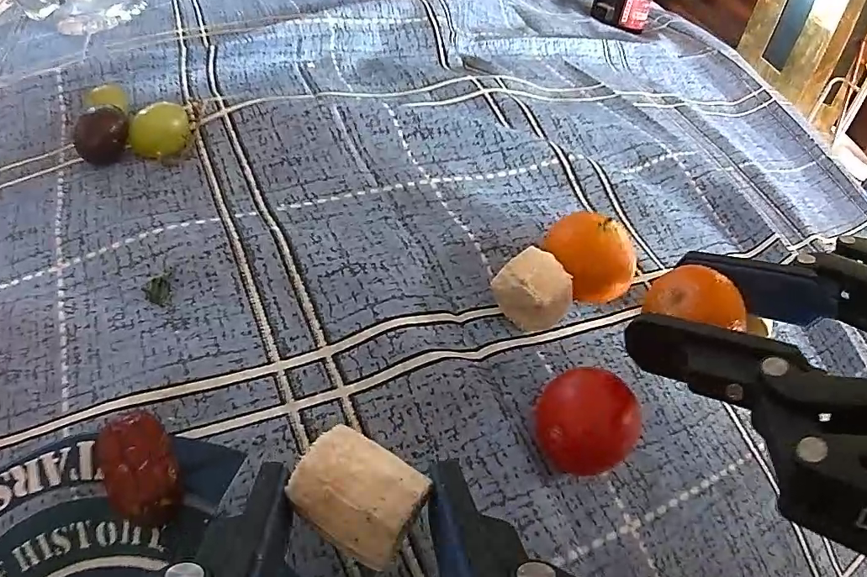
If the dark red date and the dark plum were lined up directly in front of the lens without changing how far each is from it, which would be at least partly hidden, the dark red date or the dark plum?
the dark plum
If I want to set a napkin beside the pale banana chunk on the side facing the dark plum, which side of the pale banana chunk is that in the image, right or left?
left
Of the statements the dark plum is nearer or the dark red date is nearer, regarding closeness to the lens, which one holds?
the dark red date is nearer
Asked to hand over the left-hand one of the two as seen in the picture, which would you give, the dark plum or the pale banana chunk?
the dark plum
